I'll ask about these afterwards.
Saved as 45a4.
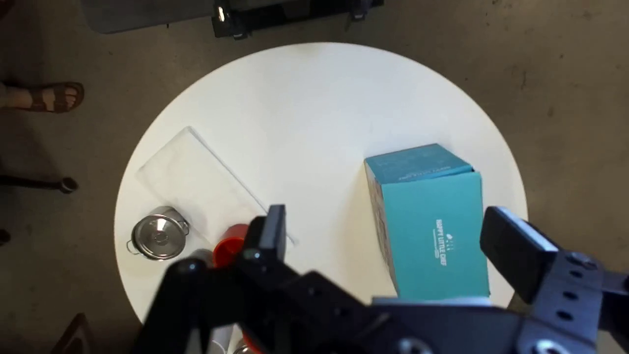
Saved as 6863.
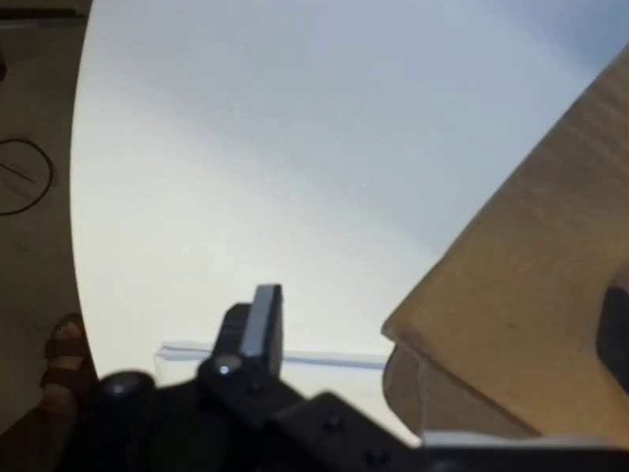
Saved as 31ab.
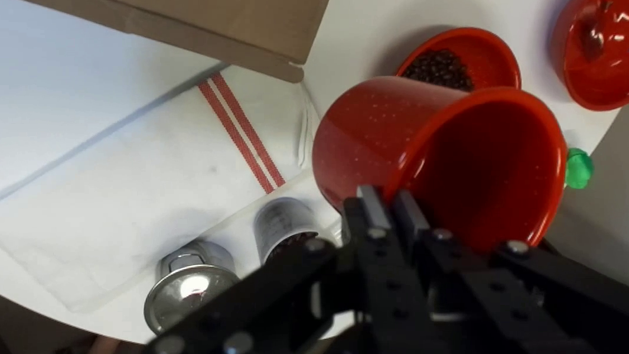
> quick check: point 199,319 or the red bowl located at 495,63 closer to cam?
Point 199,319
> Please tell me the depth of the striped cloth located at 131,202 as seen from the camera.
Roughly 43 cm
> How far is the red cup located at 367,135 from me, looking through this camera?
Roughly 18 cm
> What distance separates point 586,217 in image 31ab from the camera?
Roughly 131 cm
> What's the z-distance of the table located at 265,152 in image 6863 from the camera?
Roughly 34 cm
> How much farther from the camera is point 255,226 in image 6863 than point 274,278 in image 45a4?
25 cm
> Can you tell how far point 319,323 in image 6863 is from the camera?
Roughly 36 cm
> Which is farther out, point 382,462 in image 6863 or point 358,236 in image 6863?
Point 358,236 in image 6863
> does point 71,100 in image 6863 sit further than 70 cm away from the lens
Yes
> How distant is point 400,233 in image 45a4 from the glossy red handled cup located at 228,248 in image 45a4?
Roughly 34 cm
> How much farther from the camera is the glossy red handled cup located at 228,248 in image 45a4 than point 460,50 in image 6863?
43 cm
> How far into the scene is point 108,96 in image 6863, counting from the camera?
Roughly 35 cm
